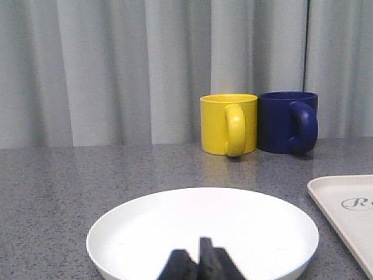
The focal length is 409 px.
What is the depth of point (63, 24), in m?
0.65
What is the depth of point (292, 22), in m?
0.64
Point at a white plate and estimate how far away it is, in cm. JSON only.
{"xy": [204, 230], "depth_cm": 38.0}
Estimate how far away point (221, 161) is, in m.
0.59
